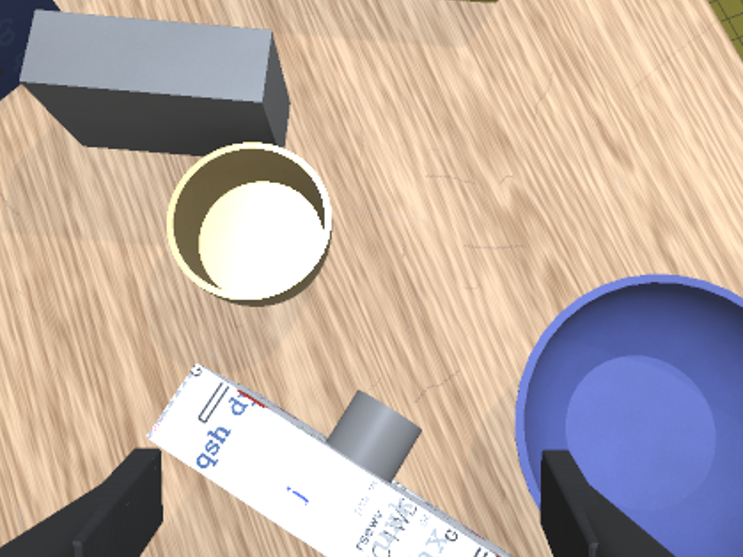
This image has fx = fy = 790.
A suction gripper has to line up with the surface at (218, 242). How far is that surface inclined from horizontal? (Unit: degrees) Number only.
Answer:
0
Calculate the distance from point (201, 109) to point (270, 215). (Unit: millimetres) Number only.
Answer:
54
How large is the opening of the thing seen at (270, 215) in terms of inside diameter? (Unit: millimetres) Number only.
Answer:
54
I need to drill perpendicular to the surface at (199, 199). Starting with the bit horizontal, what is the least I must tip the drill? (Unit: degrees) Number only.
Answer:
7
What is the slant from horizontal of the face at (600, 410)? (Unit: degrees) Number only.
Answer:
0
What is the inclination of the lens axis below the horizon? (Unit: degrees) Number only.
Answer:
78
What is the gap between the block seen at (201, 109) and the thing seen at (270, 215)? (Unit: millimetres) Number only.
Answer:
5
